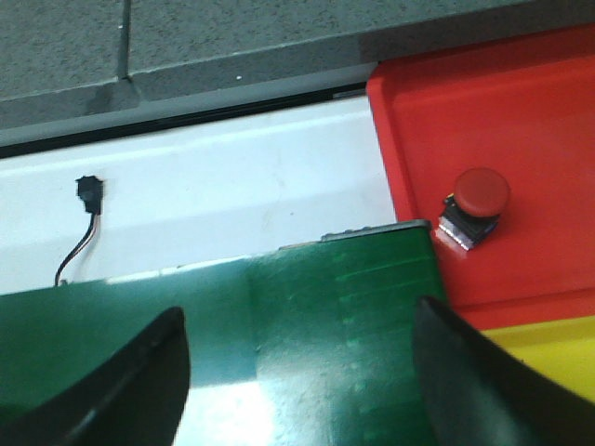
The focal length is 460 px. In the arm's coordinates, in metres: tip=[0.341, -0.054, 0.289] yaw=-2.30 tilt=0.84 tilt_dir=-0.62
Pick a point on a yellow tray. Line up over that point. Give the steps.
Yellow tray: pixel (548, 347)
Where the gripper would land: (345, 403)
Error right in the image ≈ 0.151 m
Error up in the image ≈ 0.040 m
Image right, in the arm's axes = (cos(yaw), sin(yaw)) = (cos(-2.30), sin(-2.30)) = (-0.666, -0.746)
Image up, in the arm's axes = (-sin(yaw), cos(yaw)) = (0.746, -0.666)
Move = error right × image right + error up × image up = 0.151 × (-0.666, -0.746) + 0.040 × (0.746, -0.666) = (-0.071, -0.139) m
Target = tip + move = (0.341, -0.054) + (-0.071, -0.139) = (0.270, -0.193) m
Length of the move = √((-0.071)² + (-0.139)²) = 0.156 m
Lined up already (within 0.02 m)? 0.156 ≥ 0.02, so no
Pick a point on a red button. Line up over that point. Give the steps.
Red button: pixel (478, 200)
Where the gripper would land: (345, 403)
Error right in the image ≈ 0.102 m
Error up in the image ≈ 0.127 m
Image right, in the arm's axes = (cos(yaw), sin(yaw)) = (cos(-2.30), sin(-2.30)) = (-0.666, -0.746)
Image up, in the arm's axes = (-sin(yaw), cos(yaw)) = (0.746, -0.666)
Move = error right × image right + error up × image up = 0.102 × (-0.666, -0.746) + 0.127 × (0.746, -0.666) = (0.027, -0.161) m
Target = tip + move = (0.341, -0.054) + (0.027, -0.161) = (0.368, -0.215) m
Length of the move = √(0.027² + (-0.161)²) = 0.163 m
Lined up already (within 0.02 m)? 0.163 ≥ 0.02, so no
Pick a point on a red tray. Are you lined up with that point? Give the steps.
Red tray: pixel (521, 120)
Where the gripper would land: (345, 403)
Error right in the image ≈ 0.174 m
Error up in the image ≈ 0.241 m
Image right, in the arm's axes = (cos(yaw), sin(yaw)) = (cos(-2.30), sin(-2.30)) = (-0.666, -0.746)
Image up, in the arm's axes = (-sin(yaw), cos(yaw)) = (0.746, -0.666)
Move = error right × image right + error up × image up = 0.174 × (-0.666, -0.746) + 0.241 × (0.746, -0.666) = (0.064, -0.290) m
Target = tip + move = (0.341, -0.054) + (0.064, -0.290) = (0.405, -0.344) m
Length of the move = √(0.064² + (-0.290)²) = 0.297 m
Lined up (within 0.02 m)? 0.297 ≥ 0.02, so no
